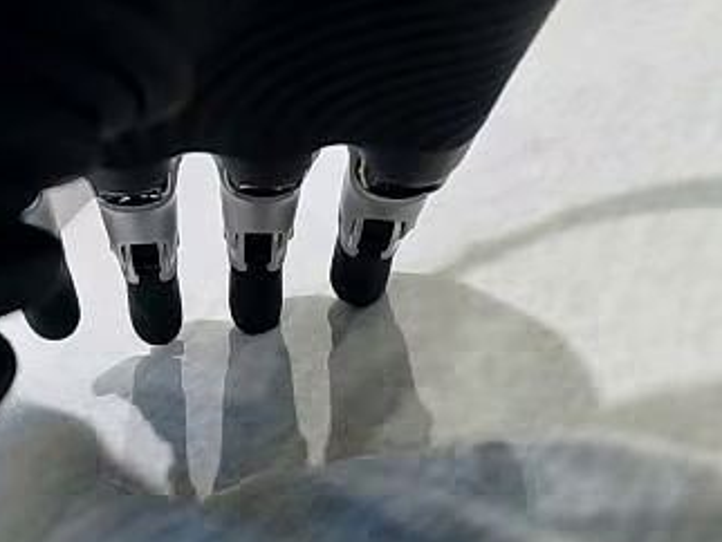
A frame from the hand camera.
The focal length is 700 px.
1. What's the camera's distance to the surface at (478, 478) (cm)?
Its depth is about 13 cm.
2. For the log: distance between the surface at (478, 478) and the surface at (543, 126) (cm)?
That's roughly 13 cm.
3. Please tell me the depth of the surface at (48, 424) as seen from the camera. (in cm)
Maybe 17 cm.
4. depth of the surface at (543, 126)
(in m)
Roughly 0.23 m from the viewpoint.
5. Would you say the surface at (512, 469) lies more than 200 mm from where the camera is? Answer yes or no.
no
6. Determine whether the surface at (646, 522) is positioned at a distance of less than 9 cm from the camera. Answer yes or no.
no
